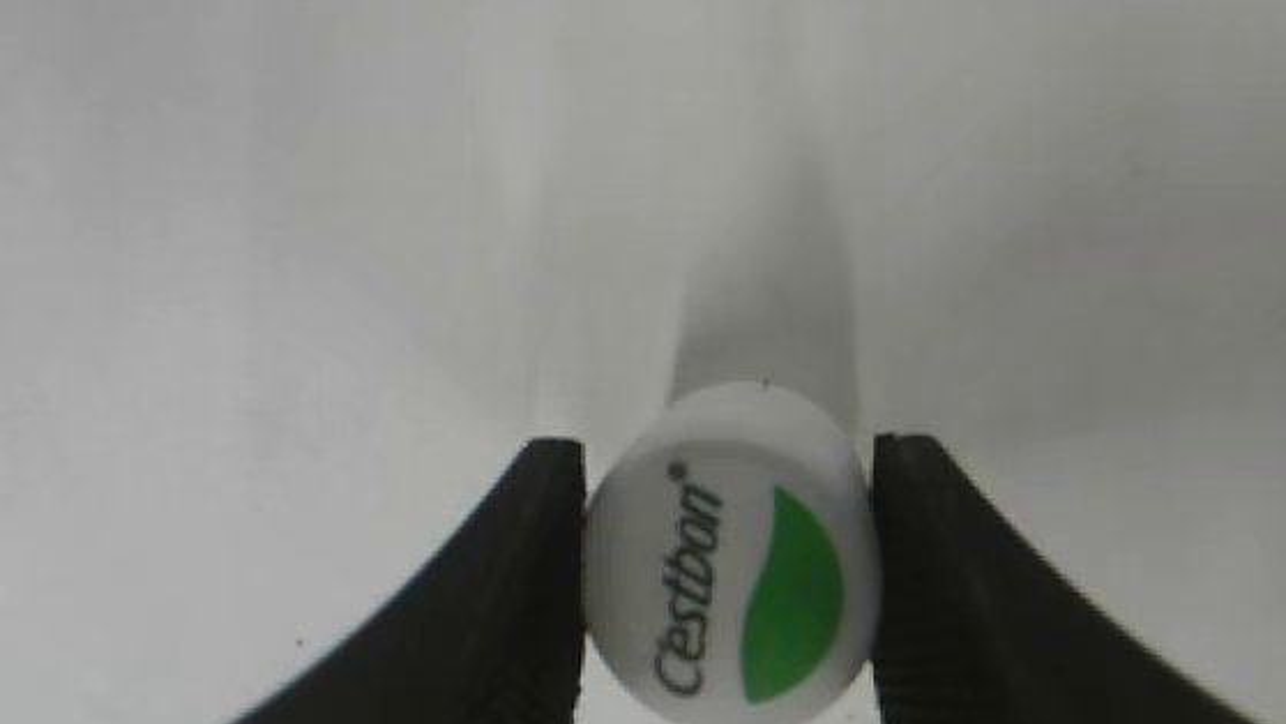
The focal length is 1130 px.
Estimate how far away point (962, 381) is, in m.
0.136
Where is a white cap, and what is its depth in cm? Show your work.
Location: (729, 533)
Edges: (586, 559), (879, 559)
Apparent size = 879 - 586 = 293 px
Real size ≈ 2.9 cm
Depth = focal length * real size / apparent size = 1130 * 2.9 / 293 = 11.2 cm
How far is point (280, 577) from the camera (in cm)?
15.1
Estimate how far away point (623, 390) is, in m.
0.141
